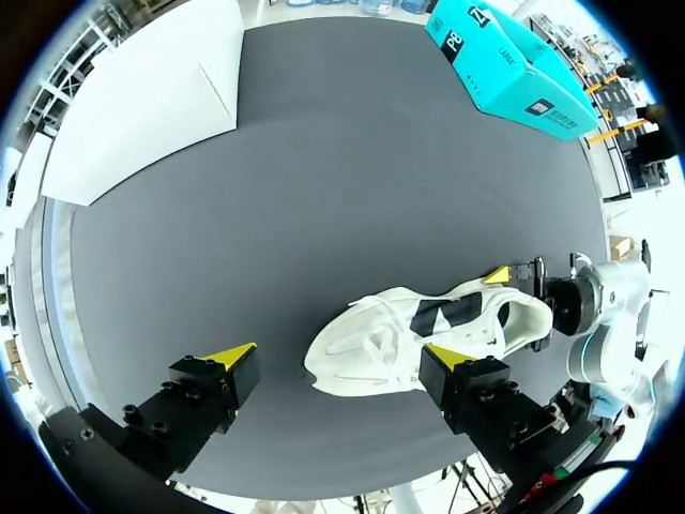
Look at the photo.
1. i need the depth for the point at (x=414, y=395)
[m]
Approximately 0.273 m.
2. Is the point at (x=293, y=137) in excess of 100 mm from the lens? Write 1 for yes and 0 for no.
1
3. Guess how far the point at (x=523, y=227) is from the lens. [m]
Approximately 0.289 m.
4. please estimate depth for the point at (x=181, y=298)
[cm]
Approximately 24.5 cm.
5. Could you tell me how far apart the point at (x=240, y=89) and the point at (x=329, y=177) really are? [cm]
Approximately 21.6 cm.
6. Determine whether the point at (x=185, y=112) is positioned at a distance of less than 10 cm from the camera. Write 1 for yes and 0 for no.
0
